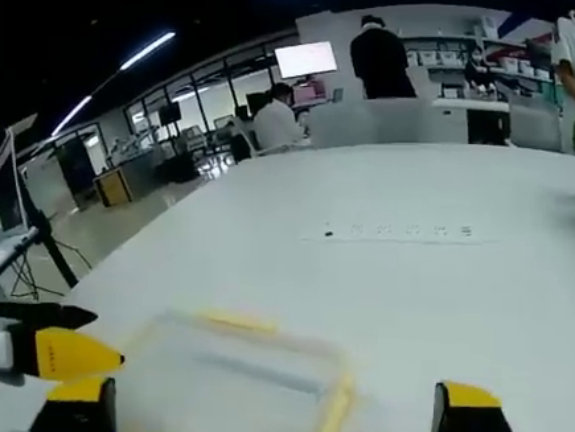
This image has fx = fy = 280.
need distance the surface at (168, 424) to the surface at (461, 259) -> About 37.2 centimeters
Which one is less deep in the scene, the surface at (354, 411) or the surface at (461, 259)? -> The surface at (354, 411)
Estimate the distance from the camera to the surface at (168, 424). -> About 17.8 centimeters
Tell me the distance between the camera and the surface at (267, 64). -> About 485.2 centimeters
Estimate the true distance between the surface at (184, 361) and the surface at (267, 64). -> About 557.5 centimeters
